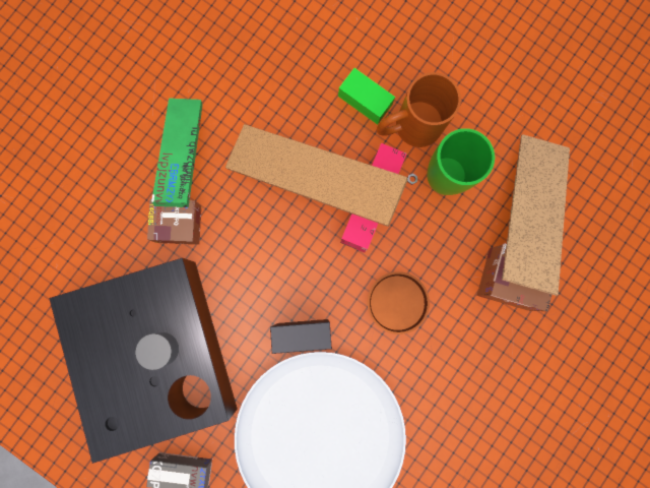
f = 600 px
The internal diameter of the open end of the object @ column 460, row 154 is 6.2 cm.
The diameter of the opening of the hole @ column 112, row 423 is 1.7 cm.
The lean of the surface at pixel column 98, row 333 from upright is 90°.
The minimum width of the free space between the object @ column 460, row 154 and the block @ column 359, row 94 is 8.6 cm.
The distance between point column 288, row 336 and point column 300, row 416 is 16.1 cm.
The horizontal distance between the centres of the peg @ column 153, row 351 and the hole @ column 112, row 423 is 10.4 cm.
